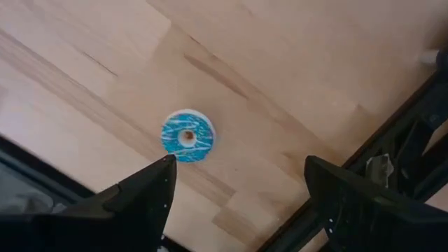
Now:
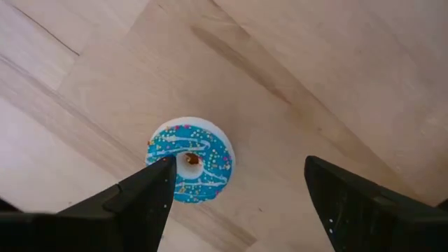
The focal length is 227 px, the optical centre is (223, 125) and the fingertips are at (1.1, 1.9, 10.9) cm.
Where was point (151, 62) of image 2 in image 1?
[163, 78]
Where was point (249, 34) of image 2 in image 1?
[217, 57]
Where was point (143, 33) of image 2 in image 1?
[157, 62]
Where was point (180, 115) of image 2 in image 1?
[181, 108]
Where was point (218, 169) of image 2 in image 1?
[205, 139]
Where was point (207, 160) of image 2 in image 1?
[198, 134]
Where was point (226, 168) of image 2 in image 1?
[209, 138]
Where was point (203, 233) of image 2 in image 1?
[198, 187]
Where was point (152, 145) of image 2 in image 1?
[165, 127]
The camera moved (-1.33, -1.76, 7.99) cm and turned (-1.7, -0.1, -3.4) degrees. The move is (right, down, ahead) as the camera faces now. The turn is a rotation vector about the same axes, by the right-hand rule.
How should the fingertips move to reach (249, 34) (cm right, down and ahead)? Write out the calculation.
Same point in image 1: (217, 57)
Lens distortion: small
Corrected for the turn = (217, 57) rotated by (1.7, 0.1, 3.4) degrees = (222, 49)
Shift in x = 222 − 249 = -27 px
Pixels from centre = 222 − 223 = -1 px
Depth = (focal length × move right − pixels from centre × move ahead) / shift = (227 × (-1.33) − (-1) × 7.99) / (-27) = (-301.91 − (-7.99)) / (-27) = -293.92 / (-27) = 10.9 cm
Right of the camera = (x − centre x) × depth / focal length = (249 − 223) × 10.9 / 227 = 1.2 cm
Down from the camera = (y − centre y) × depth / focal length = (34 − 125) × 10.9 / 227 = -4.4 cm
From the fingertips = (right, down, depth) − fingertips = (1.2, -4.4, 10.9) − (1.1, 1.9, 10.9) = (0.1, -6.3, 0.0) cm
Would the fingertips close on that exact spot? no
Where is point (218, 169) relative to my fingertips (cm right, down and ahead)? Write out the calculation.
Same point in image 1: (205, 139)
Lens distortion: small
Corrected for the turn = (205, 139) rotated by (1.7, 0.1, 3.4) degrees = (205, 131)
Shift in y = 131 − 169 = -38 px
Pixels from centre = 131 − 125 = 6 px
Depth = (focal length × move down − pixels from centre × move ahead) / shift = (227 × (-1.76) − 6 × 7.99) / (-38) = (-399.52 − 47.94) / (-38) = -447.46 / (-38) = 11.8 cm
Right of the camera = (x − centre x) × depth / focal length = (218 − 223) × 11.8 / 227 = -0.3 cm
Down from the camera = (y − centre y) × depth / focal length = (169 − 125) × 11.8 / 227 = 2.3 cm
From the fingertips = (right, down, depth) − fingertips = (-0.3, 2.3, 11.8) − (1.1, 1.9, 10.9) = (-1.4, 0.4, 0.9) cm
Would the fingertips close on that exact spot? maybe
